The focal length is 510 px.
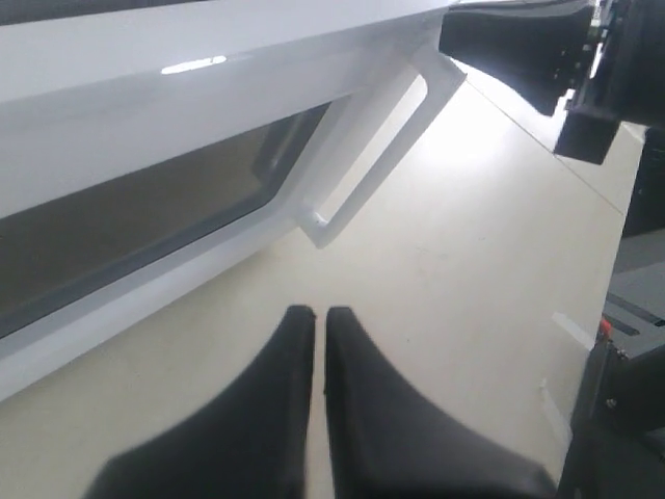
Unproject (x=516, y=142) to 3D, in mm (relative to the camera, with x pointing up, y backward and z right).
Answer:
(127, -780, 283)

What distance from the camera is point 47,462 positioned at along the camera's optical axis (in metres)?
0.312

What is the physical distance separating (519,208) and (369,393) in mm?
657

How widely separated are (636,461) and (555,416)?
0.079m

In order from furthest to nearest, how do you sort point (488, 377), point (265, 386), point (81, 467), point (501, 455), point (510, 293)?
point (510, 293)
point (488, 377)
point (81, 467)
point (265, 386)
point (501, 455)

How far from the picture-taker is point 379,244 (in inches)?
20.95

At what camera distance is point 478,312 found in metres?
0.540

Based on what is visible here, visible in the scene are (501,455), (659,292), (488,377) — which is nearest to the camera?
(501,455)

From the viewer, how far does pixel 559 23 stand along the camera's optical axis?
0.240 meters

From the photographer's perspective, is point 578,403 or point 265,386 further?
point 578,403

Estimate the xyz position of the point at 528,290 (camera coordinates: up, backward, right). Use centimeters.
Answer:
(-7.4, -59.4, 22.8)

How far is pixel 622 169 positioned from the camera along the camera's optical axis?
34.87 inches

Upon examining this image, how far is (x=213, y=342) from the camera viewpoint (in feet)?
1.299

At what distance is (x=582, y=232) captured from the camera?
2.343 ft

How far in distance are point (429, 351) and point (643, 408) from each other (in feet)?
0.692

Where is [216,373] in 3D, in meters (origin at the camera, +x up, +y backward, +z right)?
(-0.110, -0.384, -0.085)

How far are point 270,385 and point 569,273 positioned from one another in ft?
2.123

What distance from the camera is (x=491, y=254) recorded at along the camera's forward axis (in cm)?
60.4

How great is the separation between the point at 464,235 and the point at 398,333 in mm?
179

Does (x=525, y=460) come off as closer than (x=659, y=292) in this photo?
Yes

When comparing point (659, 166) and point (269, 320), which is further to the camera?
point (659, 166)

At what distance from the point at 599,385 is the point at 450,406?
17.6 cm

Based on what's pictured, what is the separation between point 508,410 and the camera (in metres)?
0.484
